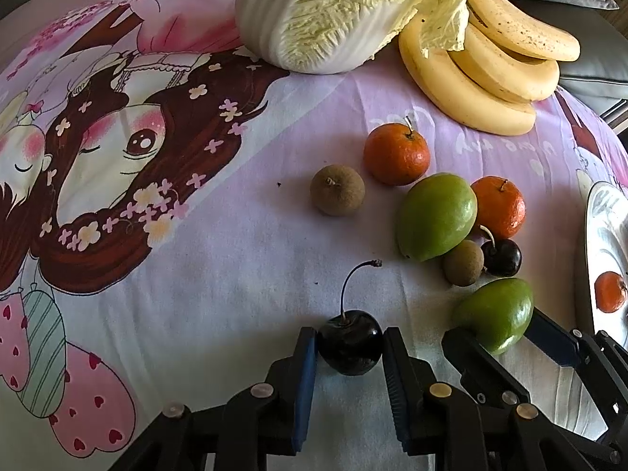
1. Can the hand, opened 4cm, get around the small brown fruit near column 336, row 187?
Yep.
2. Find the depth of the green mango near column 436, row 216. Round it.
13cm.
